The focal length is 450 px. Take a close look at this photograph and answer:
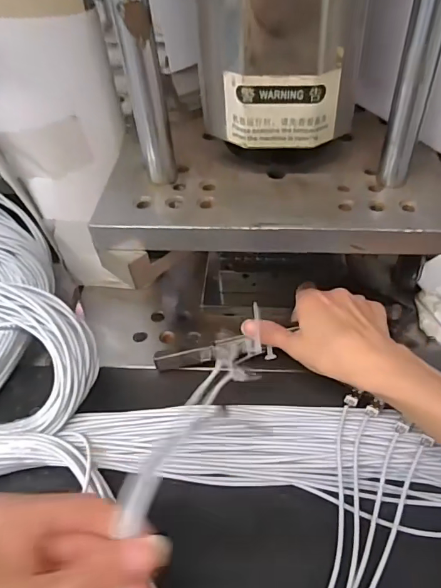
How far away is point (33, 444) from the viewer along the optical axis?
383mm

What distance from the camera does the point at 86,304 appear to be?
0.547m

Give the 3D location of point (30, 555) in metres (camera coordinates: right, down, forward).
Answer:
(-0.093, 0.130, 0.220)

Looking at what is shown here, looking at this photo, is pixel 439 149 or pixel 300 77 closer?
pixel 300 77

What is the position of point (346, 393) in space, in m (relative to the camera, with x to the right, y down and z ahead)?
(0.122, 0.098, 0.414)

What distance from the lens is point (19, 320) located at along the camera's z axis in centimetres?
42.6

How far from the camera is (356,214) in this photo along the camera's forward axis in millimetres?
348

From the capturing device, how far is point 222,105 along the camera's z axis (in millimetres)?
348

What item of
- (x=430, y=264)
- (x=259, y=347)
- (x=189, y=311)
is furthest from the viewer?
(x=189, y=311)

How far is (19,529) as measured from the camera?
0.223 meters

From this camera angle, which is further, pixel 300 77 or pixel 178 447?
pixel 178 447

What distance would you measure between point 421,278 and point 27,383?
43.0 cm

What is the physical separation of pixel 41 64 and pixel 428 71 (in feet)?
0.946

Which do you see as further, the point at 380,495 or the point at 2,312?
the point at 2,312

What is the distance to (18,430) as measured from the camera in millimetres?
401

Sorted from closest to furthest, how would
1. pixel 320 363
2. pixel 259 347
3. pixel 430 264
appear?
pixel 320 363 < pixel 259 347 < pixel 430 264

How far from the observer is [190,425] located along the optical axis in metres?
0.400

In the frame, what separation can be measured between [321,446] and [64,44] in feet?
1.253

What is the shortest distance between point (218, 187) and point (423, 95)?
0.546ft

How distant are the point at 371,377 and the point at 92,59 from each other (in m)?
0.338

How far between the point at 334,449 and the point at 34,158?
1.219 ft

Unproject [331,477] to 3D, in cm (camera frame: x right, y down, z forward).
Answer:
(9.5, 15.6, 35.8)

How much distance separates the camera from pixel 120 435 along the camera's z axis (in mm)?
403
